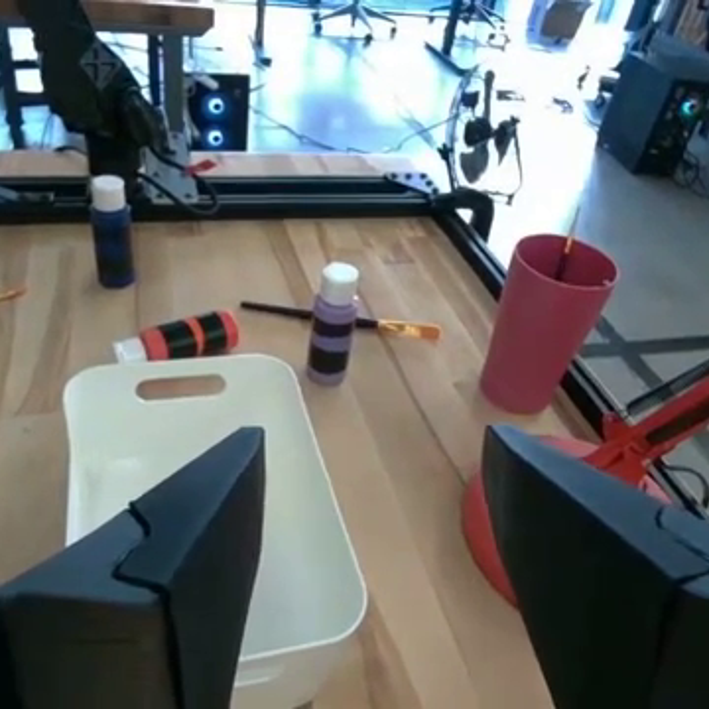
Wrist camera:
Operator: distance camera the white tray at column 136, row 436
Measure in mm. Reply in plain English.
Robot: In camera coordinates, the white tray at column 136, row 436 has a depth of 424 mm.
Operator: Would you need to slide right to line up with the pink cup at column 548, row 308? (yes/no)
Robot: Yes
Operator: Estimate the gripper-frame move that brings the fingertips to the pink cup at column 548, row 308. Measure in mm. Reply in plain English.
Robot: The hand-frame displacement from the fingertips to the pink cup at column 548, row 308 is 146 mm right, 78 mm down and 341 mm forward.
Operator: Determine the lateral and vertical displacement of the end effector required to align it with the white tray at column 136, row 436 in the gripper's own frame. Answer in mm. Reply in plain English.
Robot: The alignment correction needed for the white tray at column 136, row 436 in the gripper's frame is 137 mm left and 148 mm down.
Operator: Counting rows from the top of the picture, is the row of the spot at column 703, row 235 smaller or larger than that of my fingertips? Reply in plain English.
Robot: The row number is smaller for the spot at column 703, row 235.
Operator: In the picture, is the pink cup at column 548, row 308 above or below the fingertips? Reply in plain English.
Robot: In the picture, the pink cup at column 548, row 308 is above the fingertips.
